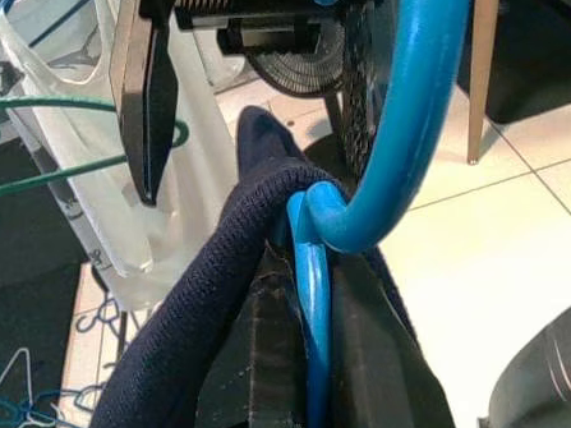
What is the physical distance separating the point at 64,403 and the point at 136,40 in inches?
42.83

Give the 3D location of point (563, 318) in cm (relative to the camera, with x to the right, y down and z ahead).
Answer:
(21.8, 8.2, 42.4)

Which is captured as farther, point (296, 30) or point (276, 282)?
point (296, 30)

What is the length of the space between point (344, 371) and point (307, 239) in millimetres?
23

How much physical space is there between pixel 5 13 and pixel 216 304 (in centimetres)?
69.3

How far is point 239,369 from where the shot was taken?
0.07 meters

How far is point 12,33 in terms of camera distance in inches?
24.92

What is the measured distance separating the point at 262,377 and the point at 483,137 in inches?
49.93

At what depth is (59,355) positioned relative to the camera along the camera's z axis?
114.7 centimetres

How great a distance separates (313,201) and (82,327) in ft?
4.10

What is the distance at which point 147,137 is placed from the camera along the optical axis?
6.19 inches

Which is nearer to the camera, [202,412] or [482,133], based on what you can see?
[202,412]

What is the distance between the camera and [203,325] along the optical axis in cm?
9.9

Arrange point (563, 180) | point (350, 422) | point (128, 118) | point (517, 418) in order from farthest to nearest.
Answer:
point (563, 180), point (517, 418), point (128, 118), point (350, 422)

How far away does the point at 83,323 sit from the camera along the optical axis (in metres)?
1.20

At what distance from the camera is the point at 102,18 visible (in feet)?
2.24

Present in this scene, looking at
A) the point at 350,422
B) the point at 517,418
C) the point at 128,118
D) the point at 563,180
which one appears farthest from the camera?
the point at 563,180

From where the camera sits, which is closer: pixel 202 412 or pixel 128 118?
pixel 202 412

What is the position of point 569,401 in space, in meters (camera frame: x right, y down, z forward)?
(0.218, 0.145, 0.417)

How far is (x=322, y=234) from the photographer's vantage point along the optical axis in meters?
0.07

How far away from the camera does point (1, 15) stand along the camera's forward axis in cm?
63.3

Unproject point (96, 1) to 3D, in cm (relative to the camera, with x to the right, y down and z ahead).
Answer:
(-24.9, -28.0, 66.9)

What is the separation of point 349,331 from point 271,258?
23mm
